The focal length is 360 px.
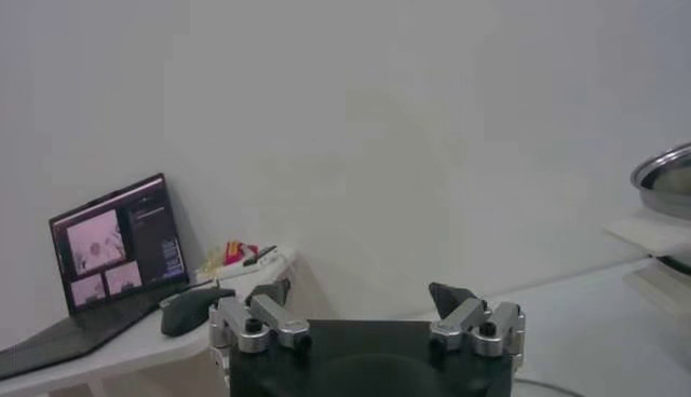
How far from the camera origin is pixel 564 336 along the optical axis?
20.06 inches

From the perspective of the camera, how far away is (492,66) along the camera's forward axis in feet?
2.015

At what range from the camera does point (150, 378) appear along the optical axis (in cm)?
90.2

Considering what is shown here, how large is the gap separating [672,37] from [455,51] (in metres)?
0.325

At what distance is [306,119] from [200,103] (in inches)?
9.39

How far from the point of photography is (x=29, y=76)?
83.0 centimetres

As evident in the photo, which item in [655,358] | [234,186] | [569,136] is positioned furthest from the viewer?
[234,186]

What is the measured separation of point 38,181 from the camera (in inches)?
34.81

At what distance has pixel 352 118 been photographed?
683 millimetres

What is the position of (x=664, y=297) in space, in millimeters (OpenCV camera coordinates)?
(284, 87, 315)

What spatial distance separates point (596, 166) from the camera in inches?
23.89

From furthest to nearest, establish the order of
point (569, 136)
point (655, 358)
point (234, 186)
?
point (234, 186), point (569, 136), point (655, 358)

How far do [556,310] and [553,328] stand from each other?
49 millimetres

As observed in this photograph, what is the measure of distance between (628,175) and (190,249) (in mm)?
883

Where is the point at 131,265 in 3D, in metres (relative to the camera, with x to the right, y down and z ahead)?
(-0.500, 0.153, 0.816)

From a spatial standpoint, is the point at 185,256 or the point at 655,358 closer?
the point at 655,358

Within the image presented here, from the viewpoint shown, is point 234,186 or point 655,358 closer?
point 655,358

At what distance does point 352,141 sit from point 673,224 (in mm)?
495

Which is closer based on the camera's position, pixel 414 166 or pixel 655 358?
pixel 655 358

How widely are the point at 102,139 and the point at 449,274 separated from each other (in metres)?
0.834

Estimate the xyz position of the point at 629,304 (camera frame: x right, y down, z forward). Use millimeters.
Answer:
(419, 155, 520)

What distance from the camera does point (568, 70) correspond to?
1.937 ft

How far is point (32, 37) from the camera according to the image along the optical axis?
80.7 centimetres
